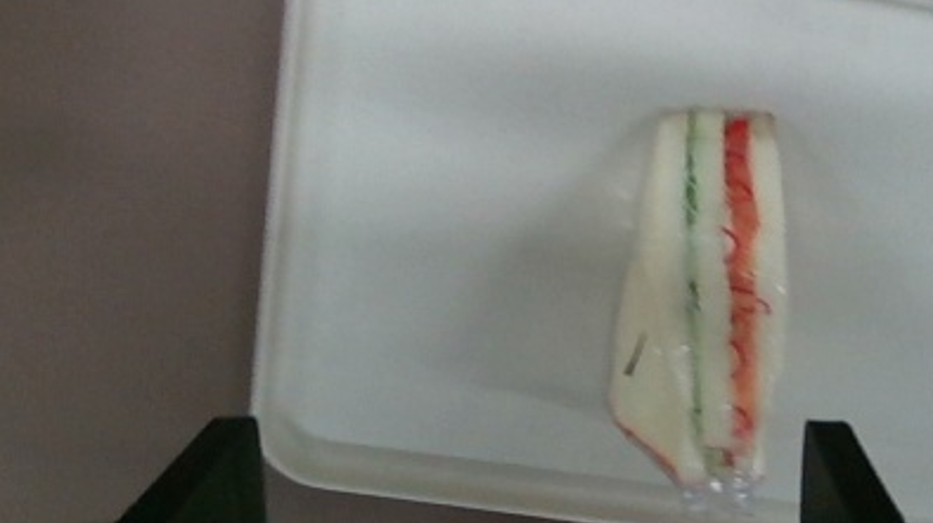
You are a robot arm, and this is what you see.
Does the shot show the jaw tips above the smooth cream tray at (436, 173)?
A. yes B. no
B
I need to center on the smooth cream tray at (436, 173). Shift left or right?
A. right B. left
B
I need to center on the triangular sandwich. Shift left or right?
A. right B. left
A
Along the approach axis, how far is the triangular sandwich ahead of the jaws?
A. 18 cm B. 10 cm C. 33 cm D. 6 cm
A
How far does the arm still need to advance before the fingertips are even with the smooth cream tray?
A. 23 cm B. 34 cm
A
